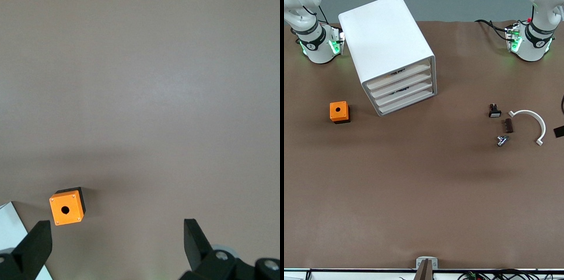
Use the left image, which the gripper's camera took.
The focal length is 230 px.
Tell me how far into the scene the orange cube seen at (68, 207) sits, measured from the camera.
0.596 meters.
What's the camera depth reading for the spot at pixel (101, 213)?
0.656 meters.
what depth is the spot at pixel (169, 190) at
0.653 meters.
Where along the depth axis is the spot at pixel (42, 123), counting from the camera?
0.622 meters.
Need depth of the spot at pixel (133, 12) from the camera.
0.593 meters.
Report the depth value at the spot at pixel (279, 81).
0.623 meters.
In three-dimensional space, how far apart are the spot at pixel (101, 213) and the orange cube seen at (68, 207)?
0.106 meters.
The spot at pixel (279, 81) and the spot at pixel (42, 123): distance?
0.664 meters.
